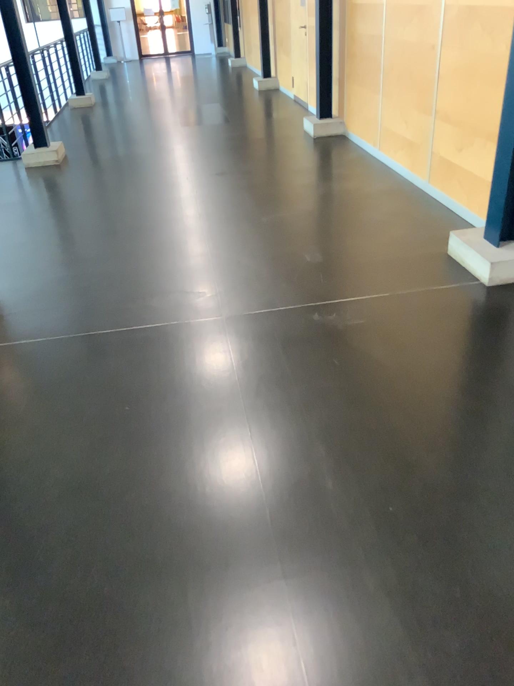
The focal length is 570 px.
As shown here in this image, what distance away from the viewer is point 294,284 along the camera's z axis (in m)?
3.39

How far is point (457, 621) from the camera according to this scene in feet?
4.99

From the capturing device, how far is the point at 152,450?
86.4 inches

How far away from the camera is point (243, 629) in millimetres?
1541

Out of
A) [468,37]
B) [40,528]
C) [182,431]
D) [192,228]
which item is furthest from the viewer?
[192,228]

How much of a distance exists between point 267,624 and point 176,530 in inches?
17.5

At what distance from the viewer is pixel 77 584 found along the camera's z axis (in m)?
1.70

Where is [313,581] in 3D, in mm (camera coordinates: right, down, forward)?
(168, 718, 1655)

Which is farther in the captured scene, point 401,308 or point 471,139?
point 471,139

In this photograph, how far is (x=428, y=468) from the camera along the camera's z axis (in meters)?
2.01

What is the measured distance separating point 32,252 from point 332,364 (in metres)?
2.57

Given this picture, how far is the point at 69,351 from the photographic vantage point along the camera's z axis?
113 inches

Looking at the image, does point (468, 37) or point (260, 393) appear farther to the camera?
point (468, 37)

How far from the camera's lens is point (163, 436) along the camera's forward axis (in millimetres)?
2262

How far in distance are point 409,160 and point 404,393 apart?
3187 mm

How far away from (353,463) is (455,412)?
512 millimetres

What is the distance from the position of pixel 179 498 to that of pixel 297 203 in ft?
10.5

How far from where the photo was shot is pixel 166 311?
3188 mm

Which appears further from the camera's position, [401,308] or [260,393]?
[401,308]

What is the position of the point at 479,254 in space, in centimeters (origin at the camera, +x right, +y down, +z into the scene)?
(132, -48, 336)

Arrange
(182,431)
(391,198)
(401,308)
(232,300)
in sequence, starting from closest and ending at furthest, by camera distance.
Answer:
(182,431), (401,308), (232,300), (391,198)

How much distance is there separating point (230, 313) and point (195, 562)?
5.26 ft

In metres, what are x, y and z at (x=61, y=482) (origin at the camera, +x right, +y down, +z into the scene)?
(-0.71, 0.54, 2.07)
